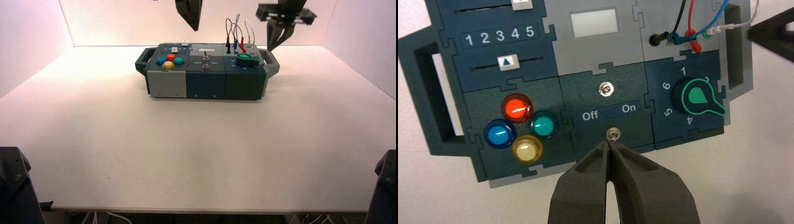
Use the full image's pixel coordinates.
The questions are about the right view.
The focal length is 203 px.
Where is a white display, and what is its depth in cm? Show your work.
Location: (594, 22)
Edge pixels: (572, 25), (616, 20)
Size in the image = √((616 - 572)² + (25 - 20)²) = 44 px
True size ≈ 4.9 cm
Distance = focal length · true size / size in the image = 203 · 4.9 / 44 = 22.6 cm
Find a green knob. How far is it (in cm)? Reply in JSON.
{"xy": [697, 97], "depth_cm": 22.6}
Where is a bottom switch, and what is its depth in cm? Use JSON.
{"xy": [612, 134], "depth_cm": 23.7}
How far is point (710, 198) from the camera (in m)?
0.388
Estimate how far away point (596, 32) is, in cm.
21.7
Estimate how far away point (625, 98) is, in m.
0.234
